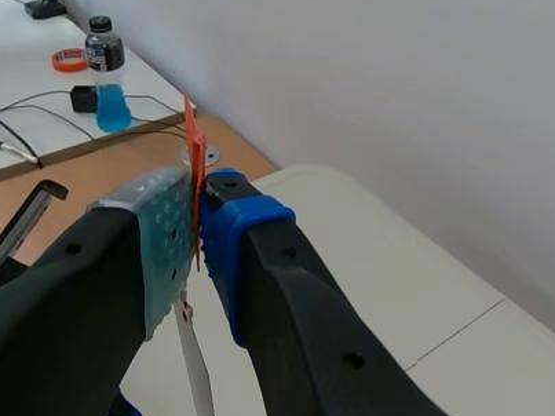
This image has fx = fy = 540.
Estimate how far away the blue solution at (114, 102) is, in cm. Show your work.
True size ≈ 9.3 cm
Endpoints: (114, 84), (114, 131)
Size in pixels = 131 - 84 = 47 px
Distance from the camera = focal length * true size / size in pixels = 540 * 9.3 / 47 = 106.9 cm
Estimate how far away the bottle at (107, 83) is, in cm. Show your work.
True size ≈ 22.6 cm
Endpoints: (100, 17), (113, 131)
Size in pixels = sqrt((113 - 100)^2 + (131 - 17)^2) = 115 px
Distance from the camera = focal length * true size / size in pixels = 540 * 22.6 / 115 = 106.1 cm
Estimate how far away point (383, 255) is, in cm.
53.7
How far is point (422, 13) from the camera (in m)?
0.637
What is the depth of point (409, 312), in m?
0.483
